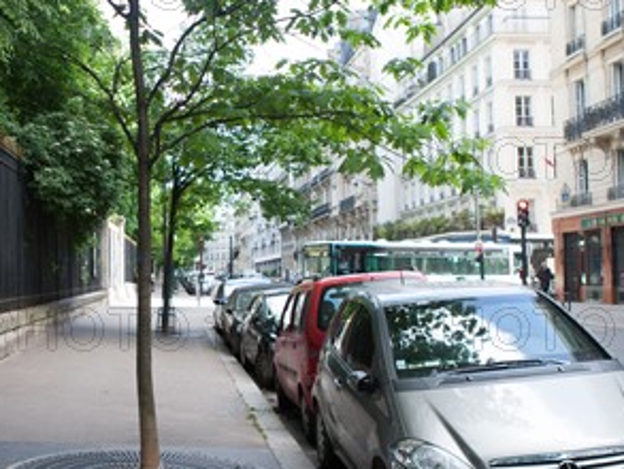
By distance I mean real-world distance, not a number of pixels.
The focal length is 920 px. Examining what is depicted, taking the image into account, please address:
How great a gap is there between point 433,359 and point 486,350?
1.14 feet

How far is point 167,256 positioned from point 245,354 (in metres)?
7.19

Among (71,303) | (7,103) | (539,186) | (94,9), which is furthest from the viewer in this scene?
(539,186)

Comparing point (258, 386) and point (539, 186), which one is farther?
point (539, 186)

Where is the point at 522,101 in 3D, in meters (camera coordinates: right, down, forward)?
(12.80, -8.22, 58.52)

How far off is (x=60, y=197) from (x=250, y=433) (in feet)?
32.0

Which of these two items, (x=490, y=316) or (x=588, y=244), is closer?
(x=490, y=316)

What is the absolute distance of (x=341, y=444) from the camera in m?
6.48

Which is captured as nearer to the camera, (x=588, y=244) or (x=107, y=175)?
(x=107, y=175)

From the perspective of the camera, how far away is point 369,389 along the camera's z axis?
5711mm

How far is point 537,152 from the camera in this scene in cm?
5842

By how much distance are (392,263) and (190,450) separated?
25583 millimetres

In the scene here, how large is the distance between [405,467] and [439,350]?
118cm

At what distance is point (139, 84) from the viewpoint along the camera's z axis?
6434 millimetres

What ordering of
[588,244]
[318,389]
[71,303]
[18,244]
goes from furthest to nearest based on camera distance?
[588,244] → [71,303] → [18,244] → [318,389]

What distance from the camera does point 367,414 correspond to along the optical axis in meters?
5.75

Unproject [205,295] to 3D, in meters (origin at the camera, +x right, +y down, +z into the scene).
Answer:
(-7.18, 4.09, 61.38)

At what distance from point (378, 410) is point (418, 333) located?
0.78 m

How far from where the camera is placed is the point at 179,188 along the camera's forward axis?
2194cm

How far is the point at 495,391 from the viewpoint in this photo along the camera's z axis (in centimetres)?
533

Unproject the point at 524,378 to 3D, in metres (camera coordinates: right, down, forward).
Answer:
(1.21, 0.82, 5.50)

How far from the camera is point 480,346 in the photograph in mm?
5994

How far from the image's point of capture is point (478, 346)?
5.99 meters
